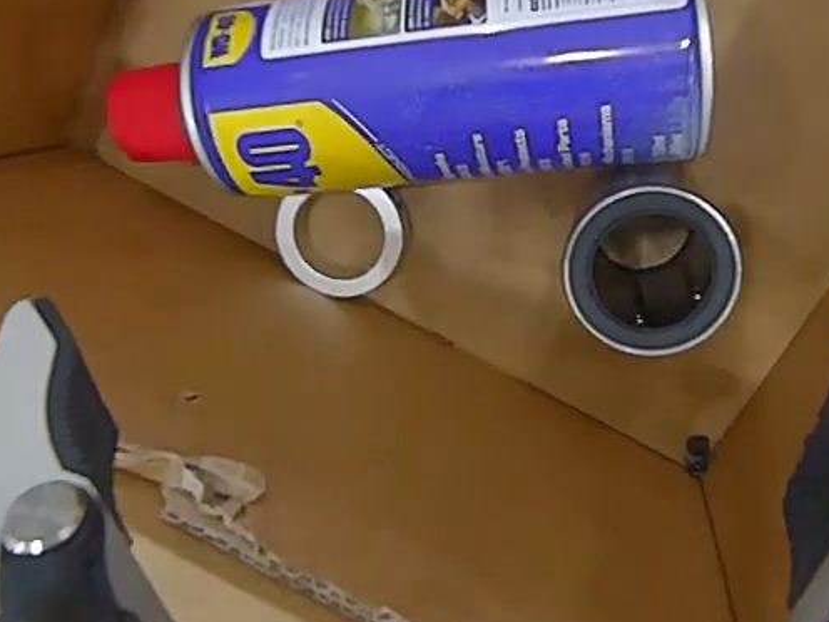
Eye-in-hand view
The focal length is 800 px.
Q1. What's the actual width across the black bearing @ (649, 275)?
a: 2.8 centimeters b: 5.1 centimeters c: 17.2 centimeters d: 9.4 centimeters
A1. b

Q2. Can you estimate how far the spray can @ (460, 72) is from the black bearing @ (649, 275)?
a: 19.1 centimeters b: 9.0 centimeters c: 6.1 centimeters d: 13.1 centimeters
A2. b

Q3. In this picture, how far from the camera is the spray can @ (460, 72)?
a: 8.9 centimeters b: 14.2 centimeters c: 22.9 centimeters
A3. c

